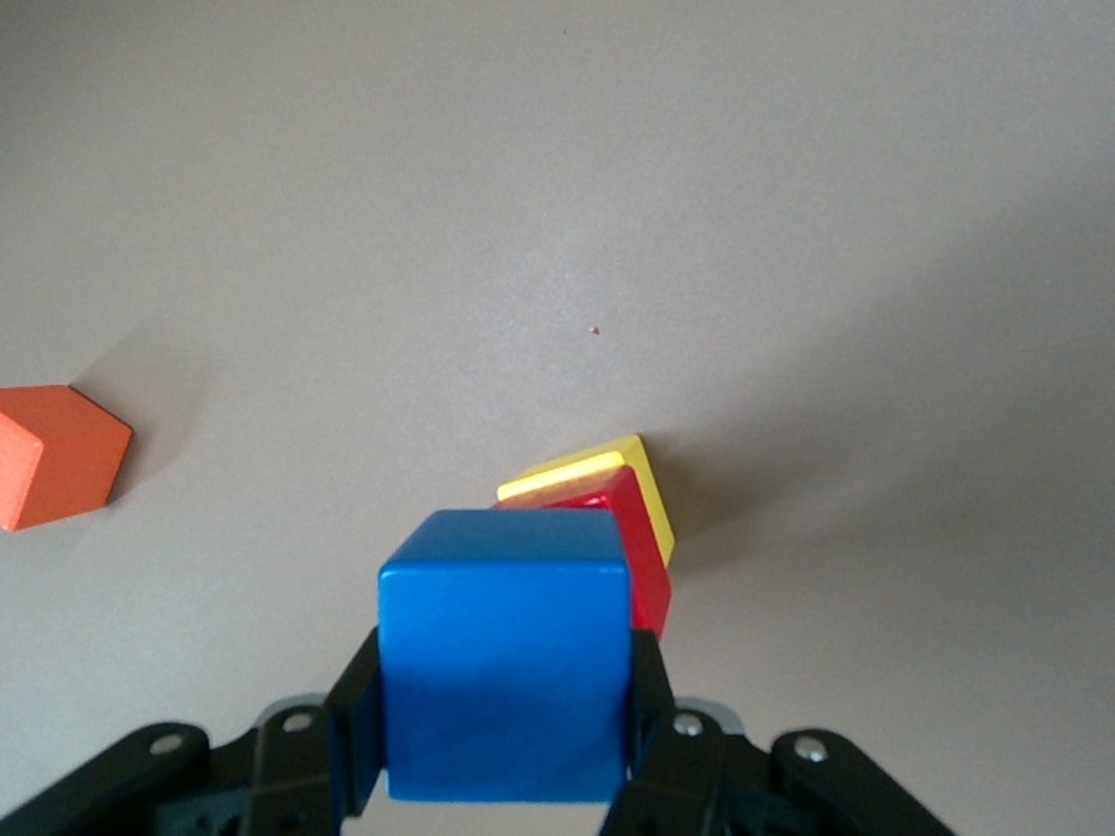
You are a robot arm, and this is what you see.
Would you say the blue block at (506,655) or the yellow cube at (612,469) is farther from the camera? The yellow cube.
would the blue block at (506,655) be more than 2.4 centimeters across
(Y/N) Y.
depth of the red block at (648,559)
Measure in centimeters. Around 21.3 centimeters.
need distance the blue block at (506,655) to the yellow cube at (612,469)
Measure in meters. Around 0.111 meters.
